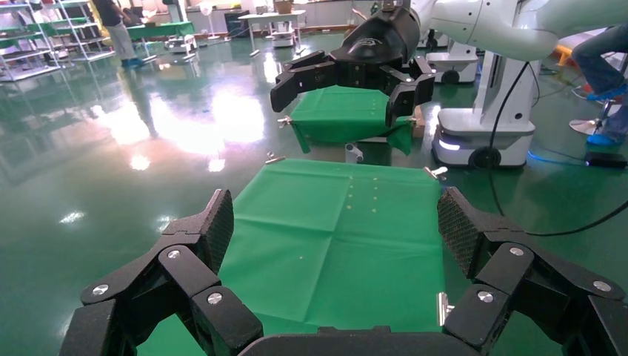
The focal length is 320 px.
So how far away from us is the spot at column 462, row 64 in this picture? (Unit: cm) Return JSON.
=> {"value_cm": 399.0}
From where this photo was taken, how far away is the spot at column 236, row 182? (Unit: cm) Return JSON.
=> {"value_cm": 234.6}
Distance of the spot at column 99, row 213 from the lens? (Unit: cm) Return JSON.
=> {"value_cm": 205.1}
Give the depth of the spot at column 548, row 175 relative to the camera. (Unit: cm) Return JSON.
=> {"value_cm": 213.8}
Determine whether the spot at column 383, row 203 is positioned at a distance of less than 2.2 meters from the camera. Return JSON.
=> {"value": true}
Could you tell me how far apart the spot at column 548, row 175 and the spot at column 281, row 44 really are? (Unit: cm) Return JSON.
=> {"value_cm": 547.6}
